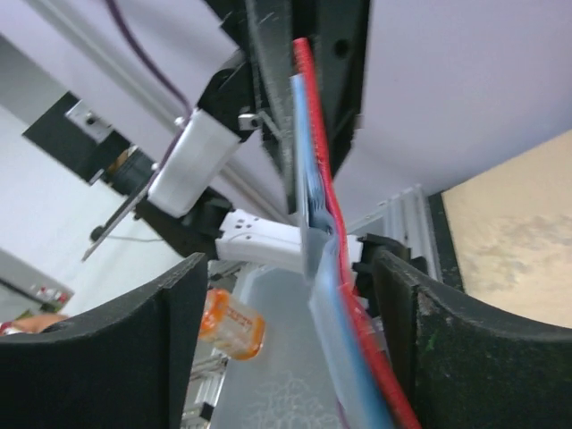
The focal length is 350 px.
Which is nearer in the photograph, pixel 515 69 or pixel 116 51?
pixel 515 69

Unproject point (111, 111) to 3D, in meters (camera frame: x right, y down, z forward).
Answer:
(-0.494, -0.295, 0.950)

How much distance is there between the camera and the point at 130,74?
65.8 cm

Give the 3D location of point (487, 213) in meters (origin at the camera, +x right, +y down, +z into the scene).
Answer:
(0.320, -0.010, 0.570)

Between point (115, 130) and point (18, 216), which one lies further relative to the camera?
point (18, 216)

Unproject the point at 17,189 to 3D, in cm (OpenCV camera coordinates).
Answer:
(-188.8, -20.2, 238.1)

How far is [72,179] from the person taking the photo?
2.673 metres

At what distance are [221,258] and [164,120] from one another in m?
0.351

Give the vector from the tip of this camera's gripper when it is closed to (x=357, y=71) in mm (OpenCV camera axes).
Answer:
(39, -101, 52)

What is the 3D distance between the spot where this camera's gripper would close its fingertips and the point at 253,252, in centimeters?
34.3

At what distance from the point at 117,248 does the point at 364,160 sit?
8.263ft

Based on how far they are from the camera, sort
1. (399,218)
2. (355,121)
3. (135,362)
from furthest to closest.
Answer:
(399,218) → (355,121) → (135,362)

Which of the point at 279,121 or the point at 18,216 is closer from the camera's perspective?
the point at 279,121

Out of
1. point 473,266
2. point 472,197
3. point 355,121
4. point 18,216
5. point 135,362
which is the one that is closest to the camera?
point 135,362

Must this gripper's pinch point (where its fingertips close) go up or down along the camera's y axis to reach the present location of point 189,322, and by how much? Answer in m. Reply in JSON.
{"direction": "down", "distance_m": 0.020}

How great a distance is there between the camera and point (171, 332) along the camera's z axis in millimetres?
104

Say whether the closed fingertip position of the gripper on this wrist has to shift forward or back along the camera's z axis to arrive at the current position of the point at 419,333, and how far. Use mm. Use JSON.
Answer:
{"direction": "back", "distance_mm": 55}

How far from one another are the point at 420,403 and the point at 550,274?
45.0 cm

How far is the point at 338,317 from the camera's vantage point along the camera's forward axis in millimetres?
103

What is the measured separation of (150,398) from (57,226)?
2887 millimetres

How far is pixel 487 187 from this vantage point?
0.607 meters

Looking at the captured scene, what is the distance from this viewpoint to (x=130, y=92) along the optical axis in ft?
2.182

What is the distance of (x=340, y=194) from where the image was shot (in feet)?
2.582

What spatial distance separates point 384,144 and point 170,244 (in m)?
0.439

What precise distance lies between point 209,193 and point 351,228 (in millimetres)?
399

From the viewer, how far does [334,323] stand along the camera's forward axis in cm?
10.4

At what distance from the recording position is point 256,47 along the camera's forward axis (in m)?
0.180
